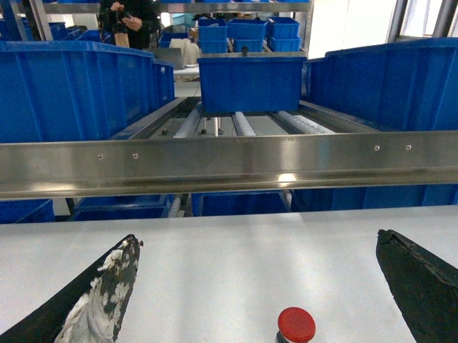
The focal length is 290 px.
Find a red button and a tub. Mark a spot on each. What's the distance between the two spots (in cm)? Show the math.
Red button: at (295, 325), depth: about 28.8 cm
Tub: at (78, 88), depth: about 43.9 cm
Gap in the image plane: about 41.3 cm
Depth gap = 43.9 - 28.8 = 15.1 cm
Straight-line distance = sqrt(gap in the image plane^2 + depth gap^2) = sqrt(41.3^2 + 15.1^2) = 44.0 cm
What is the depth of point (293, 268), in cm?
45.3
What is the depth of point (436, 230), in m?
0.536
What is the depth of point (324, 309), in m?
0.388
